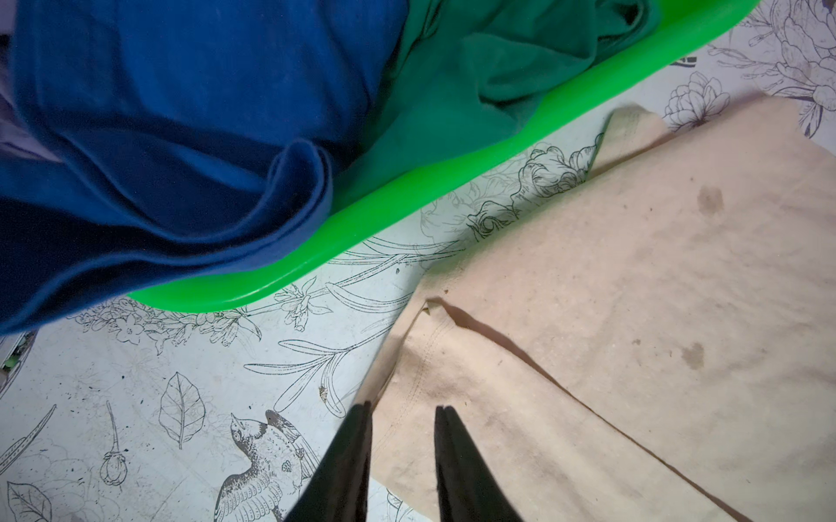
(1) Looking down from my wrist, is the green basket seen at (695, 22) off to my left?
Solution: no
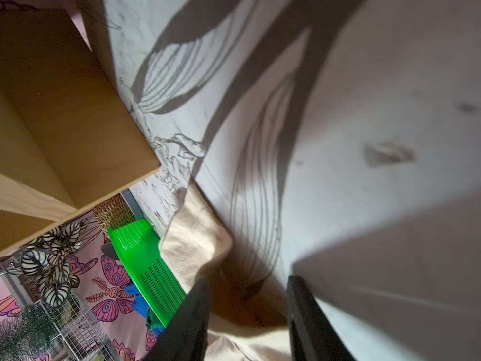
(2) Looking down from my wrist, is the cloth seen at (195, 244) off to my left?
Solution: yes
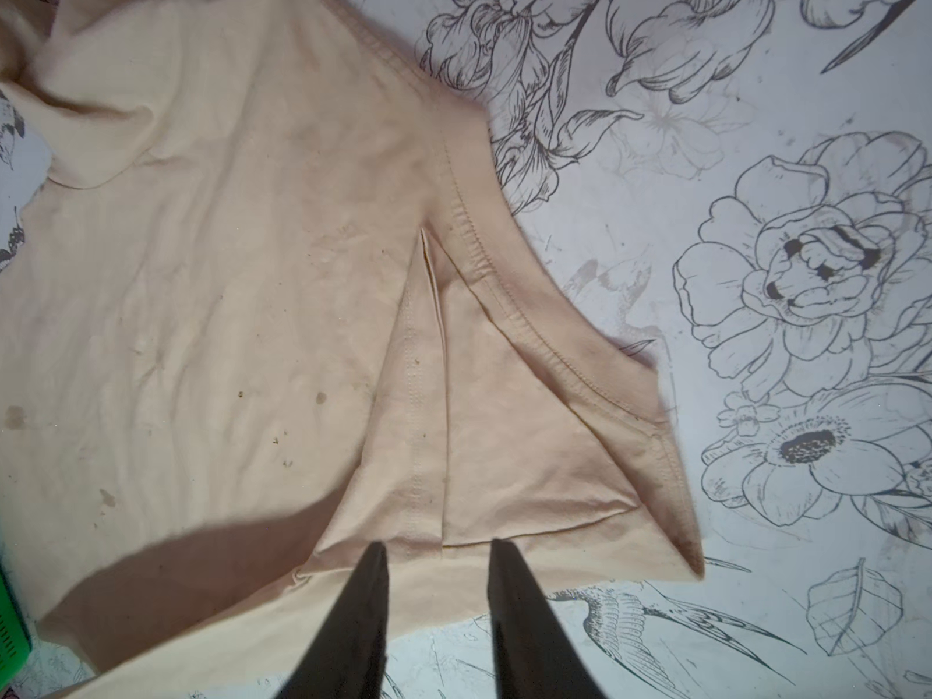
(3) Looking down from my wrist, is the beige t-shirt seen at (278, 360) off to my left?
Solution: yes
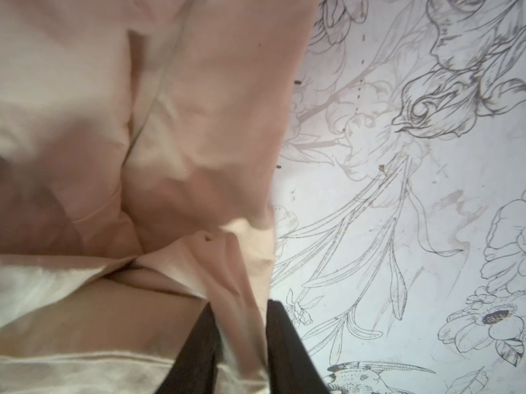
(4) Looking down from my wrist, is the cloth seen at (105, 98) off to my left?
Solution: yes
